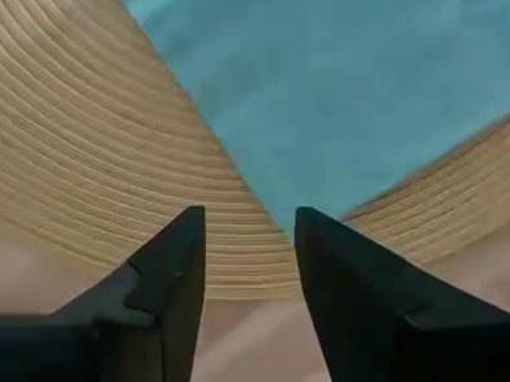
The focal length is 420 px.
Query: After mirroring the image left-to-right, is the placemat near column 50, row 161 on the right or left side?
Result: right
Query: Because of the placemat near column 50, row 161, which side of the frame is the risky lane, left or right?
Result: left
